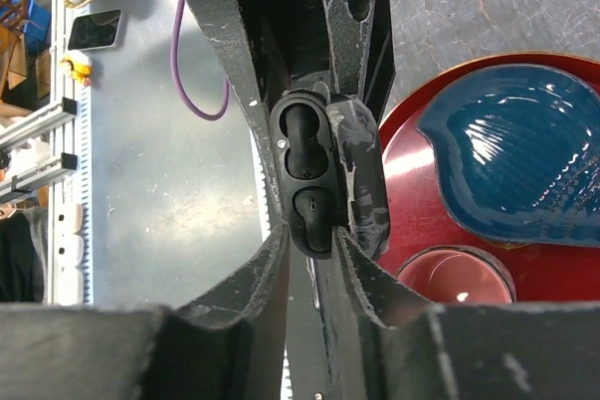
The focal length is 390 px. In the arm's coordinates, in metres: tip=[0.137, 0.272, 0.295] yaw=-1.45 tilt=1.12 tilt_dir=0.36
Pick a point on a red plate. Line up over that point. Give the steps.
Red plate: at (549, 273)
Where the gripper would land: (313, 236)
Error right in the image ≈ 0.101 m
Error up in the image ≈ -0.022 m
Image right, in the arm's axes = (cos(yaw), sin(yaw)) = (cos(-1.45), sin(-1.45)) = (0.121, -0.993)
Image up, in the arm's axes = (-sin(yaw), cos(yaw)) = (0.993, 0.121)
Move = error right × image right + error up × image up = 0.101 × (0.121, -0.993) + (-0.022) × (0.993, 0.121) = (-0.010, -0.103) m
New position = tip + move = (0.137, 0.272) + (-0.010, -0.103) = (0.127, 0.169) m
Distance to move = √((-0.010)² + (-0.103)²) = 0.103 m
Already lined up (within 0.02 m)? 0.103 ≥ 0.02, so no
